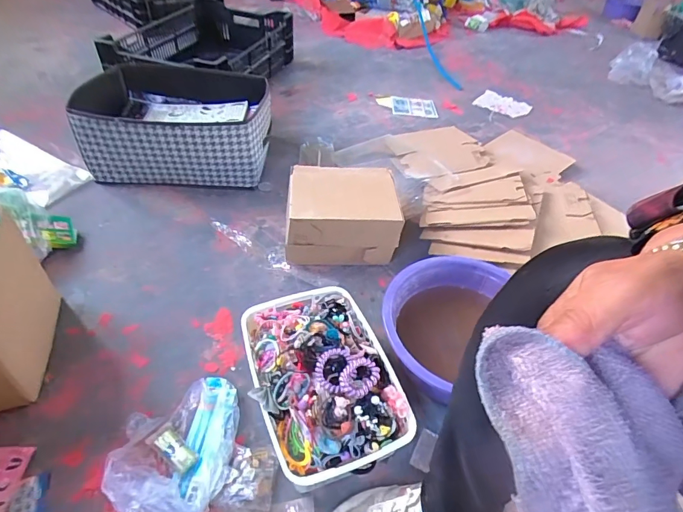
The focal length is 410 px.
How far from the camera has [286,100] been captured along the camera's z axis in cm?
153.2

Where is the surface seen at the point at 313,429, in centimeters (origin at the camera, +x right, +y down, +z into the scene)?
(-3.5, 22.1, 53.0)

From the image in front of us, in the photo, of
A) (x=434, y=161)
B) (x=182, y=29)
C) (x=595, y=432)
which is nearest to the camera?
(x=595, y=432)

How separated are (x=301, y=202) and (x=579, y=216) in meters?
0.66

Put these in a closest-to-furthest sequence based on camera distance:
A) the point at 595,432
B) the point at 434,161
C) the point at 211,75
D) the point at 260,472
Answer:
the point at 595,432 < the point at 260,472 < the point at 434,161 < the point at 211,75

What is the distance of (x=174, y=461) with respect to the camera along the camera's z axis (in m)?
0.60

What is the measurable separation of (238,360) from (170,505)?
0.796 ft

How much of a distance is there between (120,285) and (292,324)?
415mm

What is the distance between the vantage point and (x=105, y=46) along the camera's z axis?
132.5 cm

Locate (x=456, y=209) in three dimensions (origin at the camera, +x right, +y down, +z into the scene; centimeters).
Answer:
(27.3, -11.1, 96.6)

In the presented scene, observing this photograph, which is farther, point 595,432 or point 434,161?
point 434,161

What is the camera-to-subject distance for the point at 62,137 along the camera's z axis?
117.3cm

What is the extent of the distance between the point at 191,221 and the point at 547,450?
0.98m

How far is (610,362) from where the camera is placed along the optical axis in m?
0.18

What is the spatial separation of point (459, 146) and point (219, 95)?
2.487 feet

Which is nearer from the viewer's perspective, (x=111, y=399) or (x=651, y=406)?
(x=651, y=406)

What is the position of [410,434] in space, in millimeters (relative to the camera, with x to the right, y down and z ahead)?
(95, 245, 563)

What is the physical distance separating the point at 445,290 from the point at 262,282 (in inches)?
14.85

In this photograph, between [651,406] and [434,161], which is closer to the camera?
[651,406]

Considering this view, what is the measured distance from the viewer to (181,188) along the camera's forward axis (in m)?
1.11

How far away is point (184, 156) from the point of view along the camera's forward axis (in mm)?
1045

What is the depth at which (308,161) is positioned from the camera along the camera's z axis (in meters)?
1.27

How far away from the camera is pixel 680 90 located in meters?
1.74
